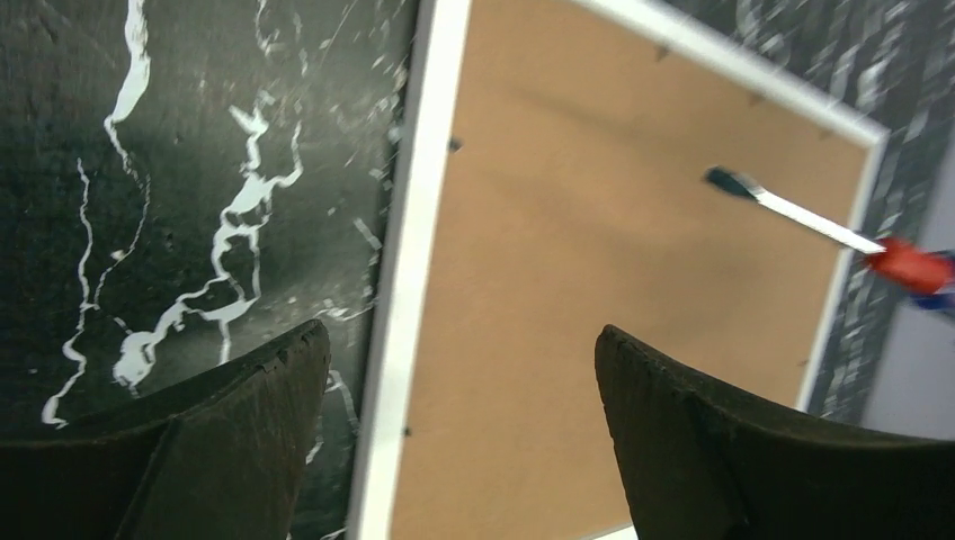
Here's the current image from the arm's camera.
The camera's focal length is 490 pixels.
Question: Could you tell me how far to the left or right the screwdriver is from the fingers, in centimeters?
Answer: right 16.3

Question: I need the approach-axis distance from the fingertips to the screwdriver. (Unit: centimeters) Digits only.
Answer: 2.8

